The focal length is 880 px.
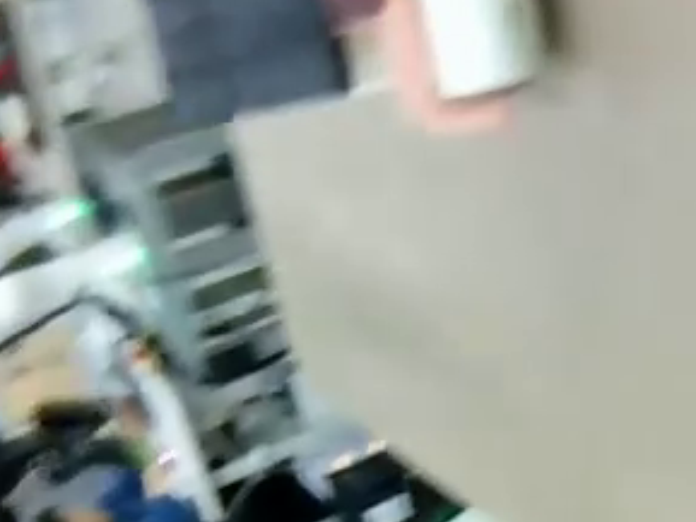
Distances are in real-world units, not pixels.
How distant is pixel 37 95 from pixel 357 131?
1.481 meters

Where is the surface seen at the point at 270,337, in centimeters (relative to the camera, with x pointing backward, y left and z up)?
(-231.5, 20.6, -20.0)

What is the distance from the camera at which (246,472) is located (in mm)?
2300

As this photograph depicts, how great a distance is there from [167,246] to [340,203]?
4.819 feet

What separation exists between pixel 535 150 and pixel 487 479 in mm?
270

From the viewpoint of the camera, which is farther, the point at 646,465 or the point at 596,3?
the point at 646,465

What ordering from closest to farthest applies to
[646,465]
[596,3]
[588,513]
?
[596,3], [646,465], [588,513]

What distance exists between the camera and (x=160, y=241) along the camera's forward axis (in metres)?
2.055

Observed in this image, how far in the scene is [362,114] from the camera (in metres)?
0.582

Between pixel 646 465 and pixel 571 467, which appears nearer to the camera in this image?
pixel 646 465

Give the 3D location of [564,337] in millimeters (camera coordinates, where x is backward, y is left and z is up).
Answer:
(-461, -116, -40)

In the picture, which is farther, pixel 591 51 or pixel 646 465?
pixel 646 465

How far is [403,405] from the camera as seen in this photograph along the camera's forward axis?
0.690 metres

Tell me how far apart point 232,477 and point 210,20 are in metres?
2.036

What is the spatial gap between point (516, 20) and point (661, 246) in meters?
0.119

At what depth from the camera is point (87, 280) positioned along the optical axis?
6.768ft

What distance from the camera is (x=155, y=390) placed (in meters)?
2.284

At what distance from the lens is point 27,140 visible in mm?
2054

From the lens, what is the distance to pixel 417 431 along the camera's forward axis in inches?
26.85

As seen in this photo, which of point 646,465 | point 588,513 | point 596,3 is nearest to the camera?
point 596,3

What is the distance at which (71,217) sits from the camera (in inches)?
100.16

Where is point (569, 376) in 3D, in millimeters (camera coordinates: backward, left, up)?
(-469, -121, -62)

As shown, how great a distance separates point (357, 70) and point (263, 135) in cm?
36.8
